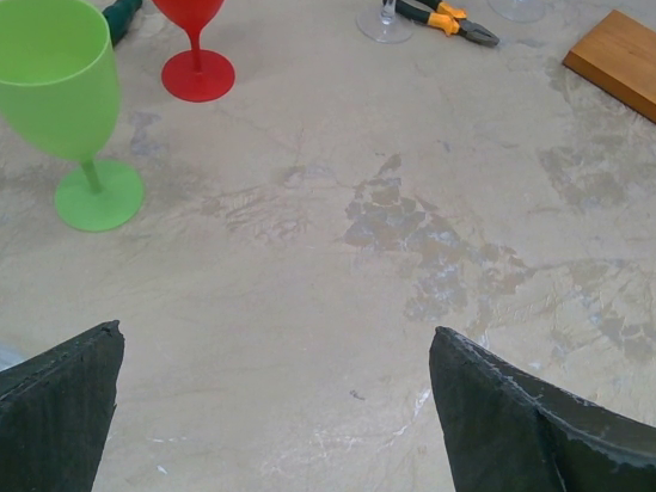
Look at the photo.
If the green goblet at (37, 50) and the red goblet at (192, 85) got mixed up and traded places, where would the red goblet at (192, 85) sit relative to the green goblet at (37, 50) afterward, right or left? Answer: Left
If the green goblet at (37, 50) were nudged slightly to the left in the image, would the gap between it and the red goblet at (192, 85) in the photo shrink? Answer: No
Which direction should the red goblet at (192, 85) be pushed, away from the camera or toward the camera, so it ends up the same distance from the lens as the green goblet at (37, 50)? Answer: Toward the camera
